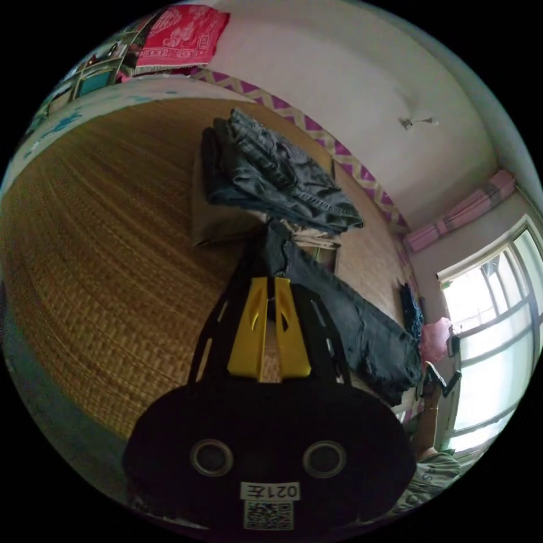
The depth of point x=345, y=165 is 57.2 inches.
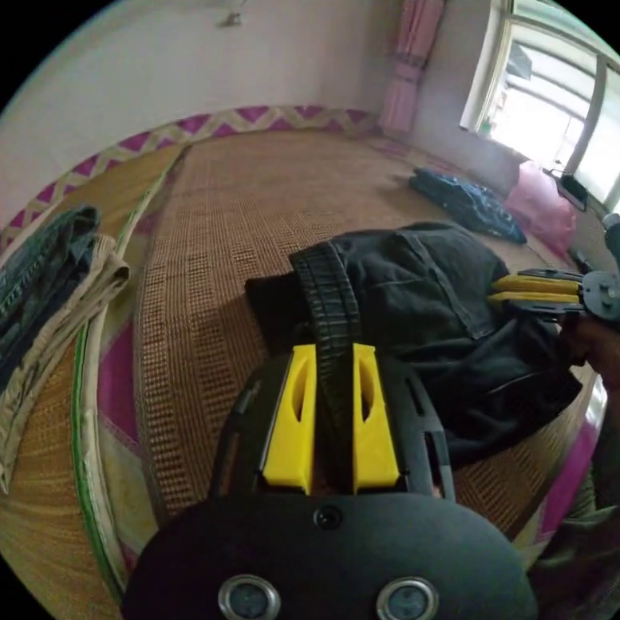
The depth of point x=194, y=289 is 11.1 inches.
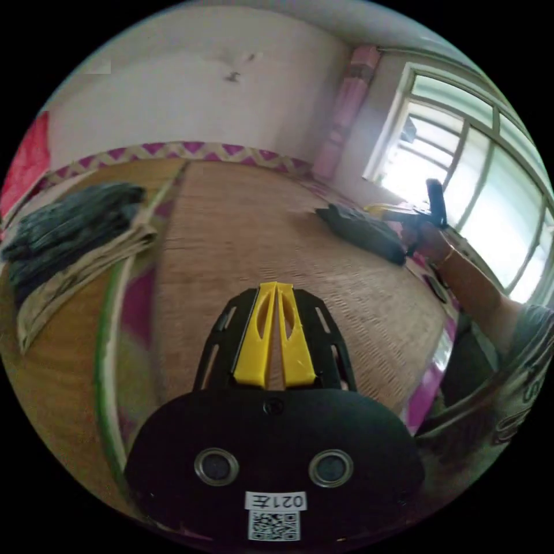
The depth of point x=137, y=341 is 7.5 inches.
